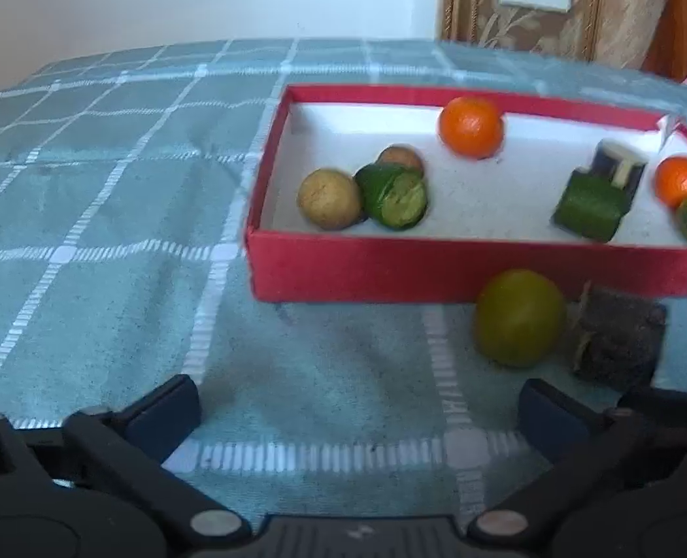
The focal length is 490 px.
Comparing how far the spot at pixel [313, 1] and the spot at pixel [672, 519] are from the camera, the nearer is the spot at pixel [672, 519].
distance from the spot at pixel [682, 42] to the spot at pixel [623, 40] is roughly 154 millimetres
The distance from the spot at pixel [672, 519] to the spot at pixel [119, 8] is 898 millimetres.
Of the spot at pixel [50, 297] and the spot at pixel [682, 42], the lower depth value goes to the spot at pixel [50, 297].
